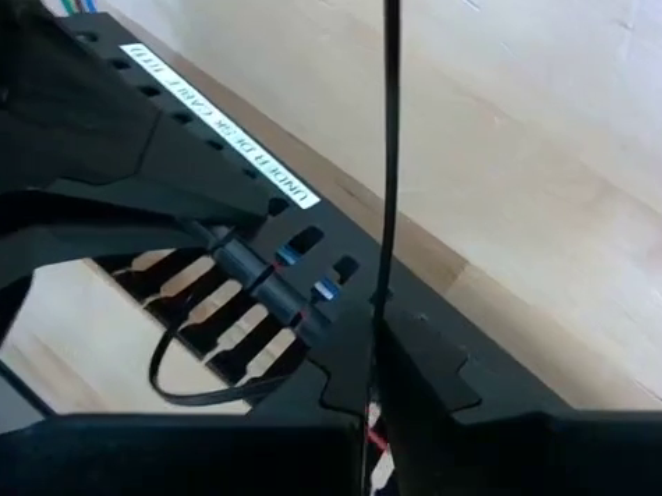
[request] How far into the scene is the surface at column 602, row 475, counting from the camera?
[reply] about 3.5 centimetres
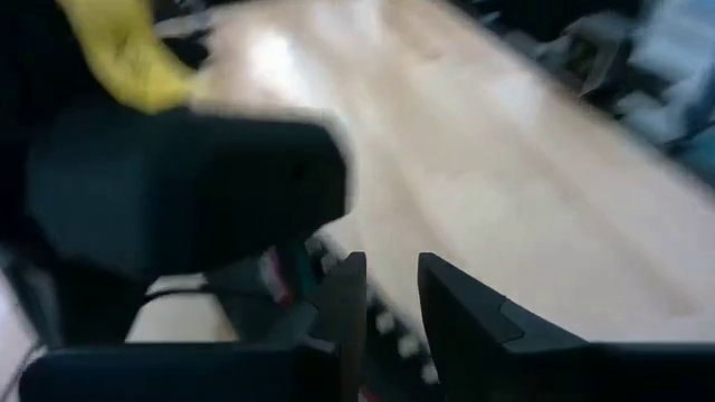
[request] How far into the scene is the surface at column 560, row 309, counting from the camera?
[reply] about 18.5 centimetres
